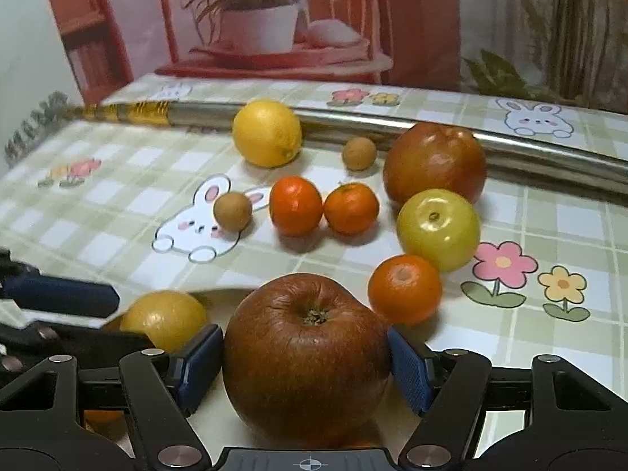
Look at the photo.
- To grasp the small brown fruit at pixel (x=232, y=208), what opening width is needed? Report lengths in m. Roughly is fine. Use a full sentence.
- A grasp on the small brown fruit at pixel (x=232, y=208) requires a jaw opening of about 0.03 metres.
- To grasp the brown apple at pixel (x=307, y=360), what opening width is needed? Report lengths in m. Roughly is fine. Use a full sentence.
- A grasp on the brown apple at pixel (x=307, y=360) requires a jaw opening of about 0.05 metres.
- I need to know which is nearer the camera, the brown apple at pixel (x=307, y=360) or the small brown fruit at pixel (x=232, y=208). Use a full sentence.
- Of the brown apple at pixel (x=307, y=360) and the small brown fruit at pixel (x=232, y=208), nearest the camera position is the brown apple.
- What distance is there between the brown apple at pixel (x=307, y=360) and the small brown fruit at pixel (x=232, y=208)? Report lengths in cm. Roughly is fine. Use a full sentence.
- The 3D distance between the brown apple at pixel (x=307, y=360) and the small brown fruit at pixel (x=232, y=208) comes to 18 centimetres.
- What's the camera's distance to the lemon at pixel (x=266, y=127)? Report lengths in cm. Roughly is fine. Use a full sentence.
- The z-distance from the camera to the lemon at pixel (x=266, y=127) is 32 centimetres.
